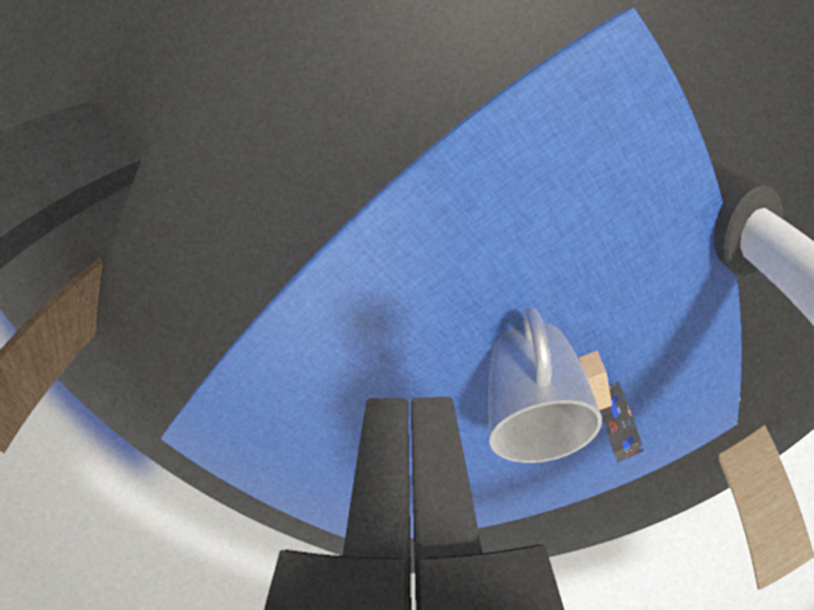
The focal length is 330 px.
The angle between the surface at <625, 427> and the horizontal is 90 degrees.
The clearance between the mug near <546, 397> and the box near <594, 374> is 1.3 cm.
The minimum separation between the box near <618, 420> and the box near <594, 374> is 0.7 cm.
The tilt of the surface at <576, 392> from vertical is 1 degree.
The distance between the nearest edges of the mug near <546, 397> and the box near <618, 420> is 6.8 cm.
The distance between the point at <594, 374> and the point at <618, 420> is 7.0 cm.
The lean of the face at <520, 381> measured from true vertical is 2 degrees.
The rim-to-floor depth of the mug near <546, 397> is 8.9 cm.
